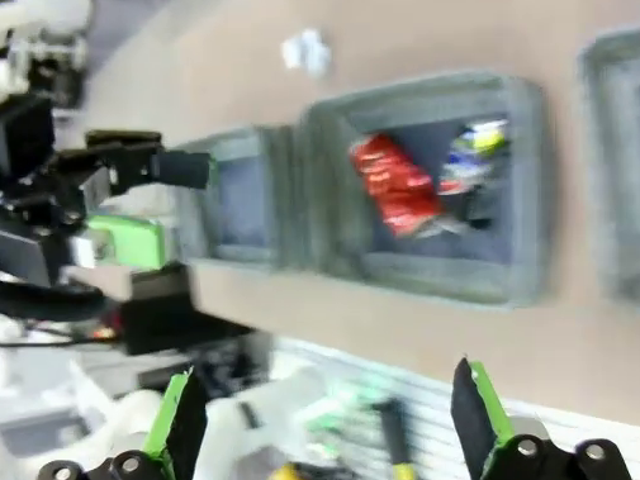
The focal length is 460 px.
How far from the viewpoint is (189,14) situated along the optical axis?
266.1 centimetres

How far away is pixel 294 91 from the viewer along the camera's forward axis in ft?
2.245

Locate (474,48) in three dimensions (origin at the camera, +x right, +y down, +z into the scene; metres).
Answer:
(0.172, -0.210, 0.464)

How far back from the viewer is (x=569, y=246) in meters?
0.410

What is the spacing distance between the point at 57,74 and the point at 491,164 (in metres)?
5.193

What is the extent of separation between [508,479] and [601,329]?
1.246 ft

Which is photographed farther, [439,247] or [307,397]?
[307,397]

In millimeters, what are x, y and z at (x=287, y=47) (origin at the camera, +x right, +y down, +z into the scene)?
(-43, -271, 615)

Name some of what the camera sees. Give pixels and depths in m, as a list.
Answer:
- paper [307,52]: 0.618 m

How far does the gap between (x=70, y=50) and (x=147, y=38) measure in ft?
6.547

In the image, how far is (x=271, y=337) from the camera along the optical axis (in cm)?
228.6

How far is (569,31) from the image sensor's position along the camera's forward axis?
38.1 centimetres

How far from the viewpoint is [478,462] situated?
118 millimetres

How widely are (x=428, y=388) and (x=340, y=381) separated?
0.660ft

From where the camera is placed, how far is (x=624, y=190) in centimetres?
35.3

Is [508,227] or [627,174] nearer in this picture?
[627,174]

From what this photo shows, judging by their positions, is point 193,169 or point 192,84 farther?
point 192,84

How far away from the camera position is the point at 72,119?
16.205 feet
